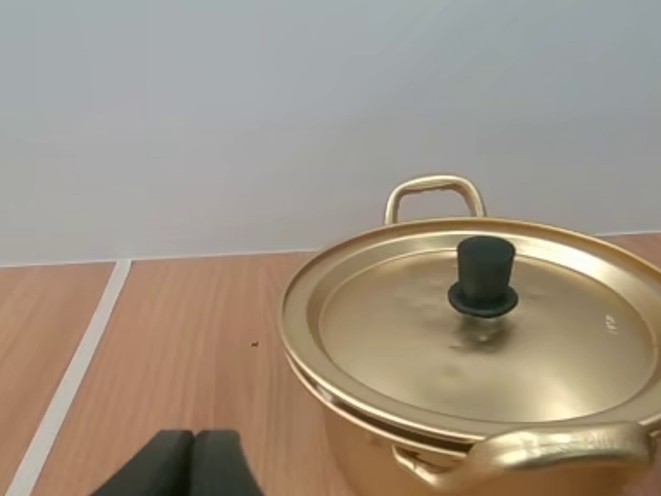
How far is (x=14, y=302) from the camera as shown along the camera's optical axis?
445mm

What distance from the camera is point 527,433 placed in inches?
7.56

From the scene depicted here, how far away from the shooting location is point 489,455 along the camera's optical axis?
0.642ft

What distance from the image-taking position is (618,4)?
1.410 feet

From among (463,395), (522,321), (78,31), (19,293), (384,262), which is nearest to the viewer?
(463,395)

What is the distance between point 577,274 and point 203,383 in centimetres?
19.6

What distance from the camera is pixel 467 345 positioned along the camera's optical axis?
25.9 centimetres

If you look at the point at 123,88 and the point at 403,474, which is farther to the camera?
the point at 123,88

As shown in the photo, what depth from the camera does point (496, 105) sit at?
456 millimetres

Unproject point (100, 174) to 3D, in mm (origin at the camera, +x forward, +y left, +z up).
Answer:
(467, 163, 52)

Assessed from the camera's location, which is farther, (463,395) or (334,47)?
(334,47)

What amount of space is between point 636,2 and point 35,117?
0.390m

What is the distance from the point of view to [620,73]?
44.8 centimetres

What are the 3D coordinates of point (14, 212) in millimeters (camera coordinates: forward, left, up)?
(478, 234, 26)

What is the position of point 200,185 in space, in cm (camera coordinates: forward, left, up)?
(47.3, 9.3, 4.4)

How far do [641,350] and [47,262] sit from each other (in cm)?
41.0

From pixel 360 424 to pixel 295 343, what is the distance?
46 millimetres

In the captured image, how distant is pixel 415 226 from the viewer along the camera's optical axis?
355 millimetres

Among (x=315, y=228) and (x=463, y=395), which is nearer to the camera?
(x=463, y=395)

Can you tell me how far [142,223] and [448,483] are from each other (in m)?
0.334

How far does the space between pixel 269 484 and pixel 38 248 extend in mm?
298

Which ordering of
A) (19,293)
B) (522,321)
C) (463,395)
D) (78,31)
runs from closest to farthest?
1. (463,395)
2. (522,321)
3. (78,31)
4. (19,293)

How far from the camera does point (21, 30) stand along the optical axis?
0.420 metres
